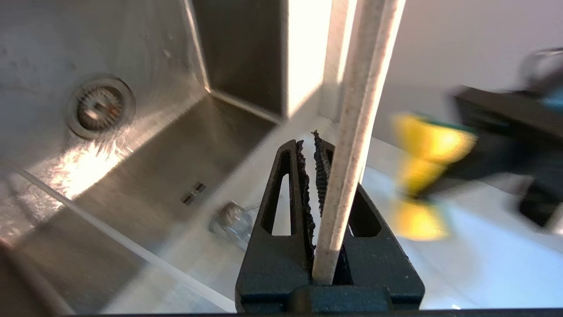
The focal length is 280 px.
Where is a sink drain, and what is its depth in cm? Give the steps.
Location: (102, 100)
Endpoints: (67, 119), (131, 92)
Size in pixels = √((131 − 67)² + (119 − 92)²) = 69 px
Real size ≈ 11.2 cm
Depth = focal length × real size / size in pixels = 280 × 11.2 / 69 = 45.4 cm
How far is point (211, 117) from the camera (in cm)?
63.3
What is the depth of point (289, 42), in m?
0.50
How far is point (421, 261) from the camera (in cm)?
54.4
